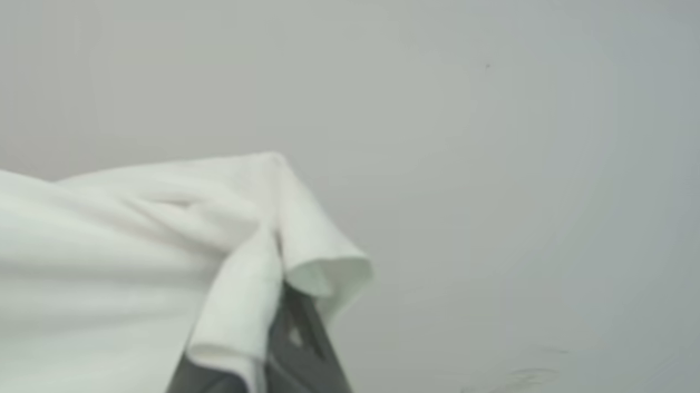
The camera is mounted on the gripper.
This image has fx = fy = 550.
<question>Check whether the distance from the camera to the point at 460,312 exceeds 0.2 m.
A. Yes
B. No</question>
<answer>A</answer>
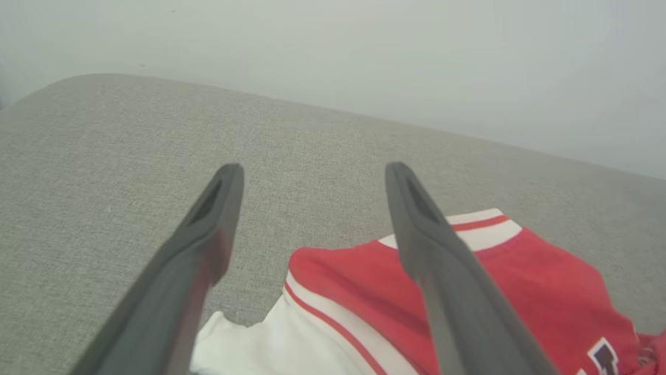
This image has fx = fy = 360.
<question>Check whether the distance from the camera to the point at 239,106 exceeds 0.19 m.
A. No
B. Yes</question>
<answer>B</answer>
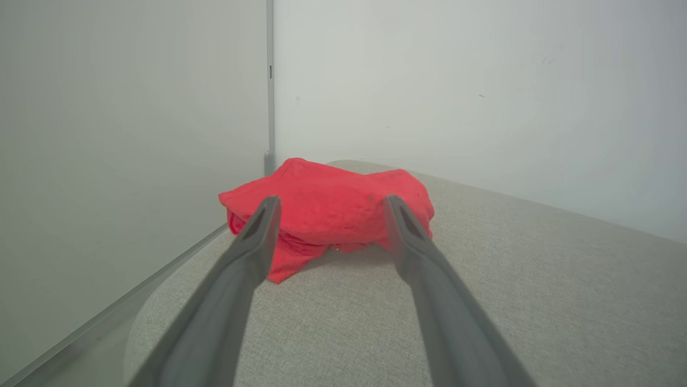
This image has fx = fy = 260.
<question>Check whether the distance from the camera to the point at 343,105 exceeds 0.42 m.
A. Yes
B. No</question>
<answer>A</answer>
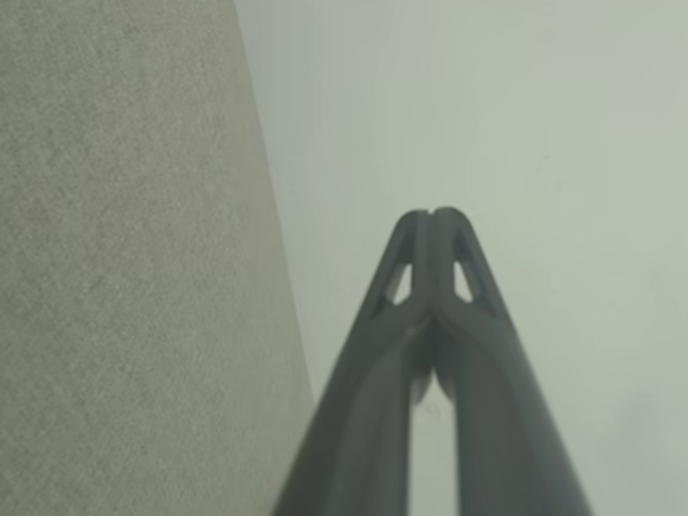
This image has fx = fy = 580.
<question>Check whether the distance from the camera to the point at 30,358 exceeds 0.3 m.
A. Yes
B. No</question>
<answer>B</answer>
